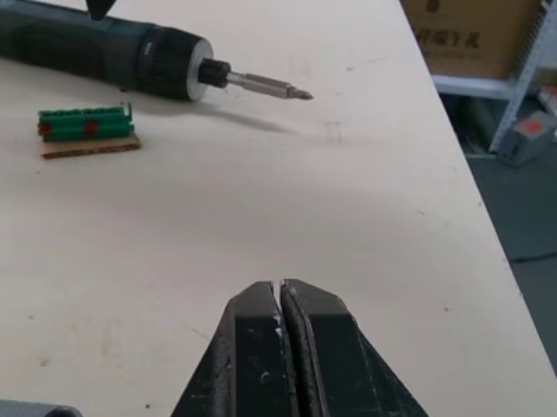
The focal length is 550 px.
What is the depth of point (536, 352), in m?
0.214
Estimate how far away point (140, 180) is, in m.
0.270
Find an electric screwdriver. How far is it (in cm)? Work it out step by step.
Pixel: (151, 59)
Opposite edges: (125, 86), (139, 22)
Span in the image = sqrt((139 - 125)^2 + (86 - 22)^2) = 66 px
Actual span ≈ 3.7 cm
Distance from the camera = focal length * actual span / span in the image = 550 * 3.7 / 66 = 30.8 cm
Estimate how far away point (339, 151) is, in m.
0.306
